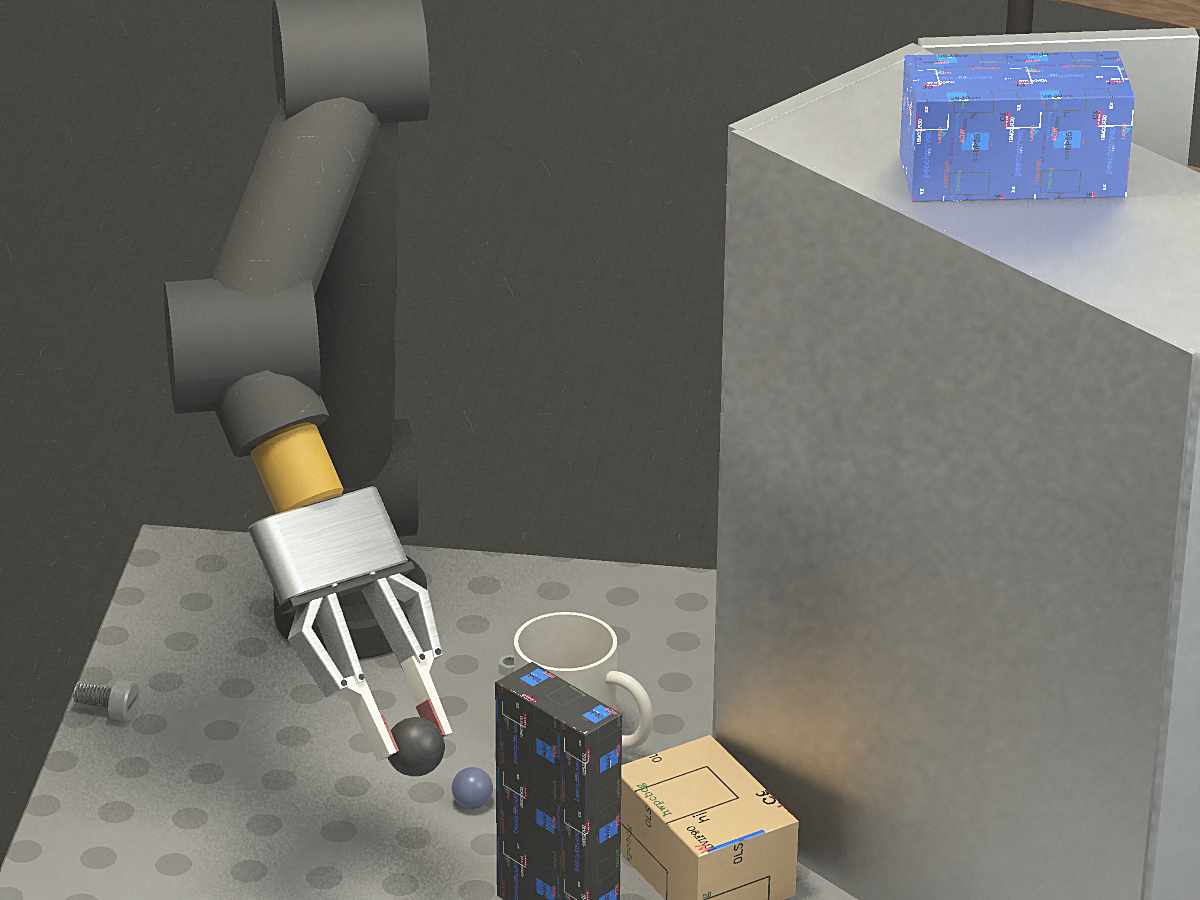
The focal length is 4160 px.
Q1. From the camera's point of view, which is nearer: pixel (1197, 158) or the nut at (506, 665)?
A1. nut at (506, 665)

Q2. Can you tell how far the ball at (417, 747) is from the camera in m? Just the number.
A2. 2.77

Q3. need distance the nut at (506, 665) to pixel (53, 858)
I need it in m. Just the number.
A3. 0.39

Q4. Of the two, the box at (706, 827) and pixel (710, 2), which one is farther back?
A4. pixel (710, 2)

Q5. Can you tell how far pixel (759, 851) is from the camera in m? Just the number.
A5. 2.89

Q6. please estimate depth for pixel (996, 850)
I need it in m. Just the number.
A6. 2.79

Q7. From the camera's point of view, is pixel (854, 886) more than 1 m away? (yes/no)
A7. Yes.

